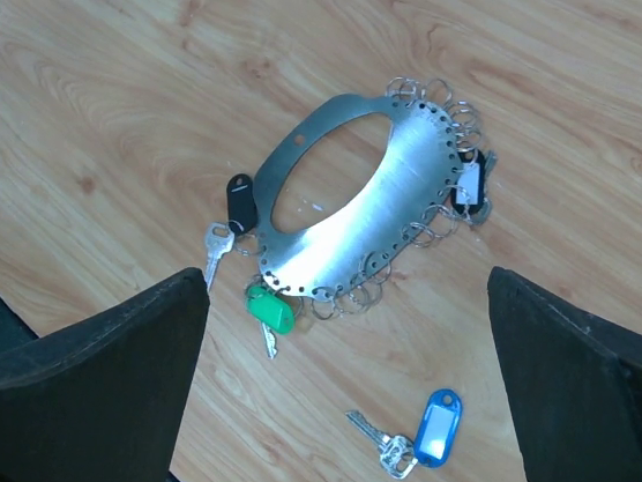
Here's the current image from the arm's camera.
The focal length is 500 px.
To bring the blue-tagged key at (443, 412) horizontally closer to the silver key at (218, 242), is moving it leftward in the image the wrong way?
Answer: No.
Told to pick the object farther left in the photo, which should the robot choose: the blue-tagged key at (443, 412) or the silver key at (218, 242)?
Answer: The silver key.
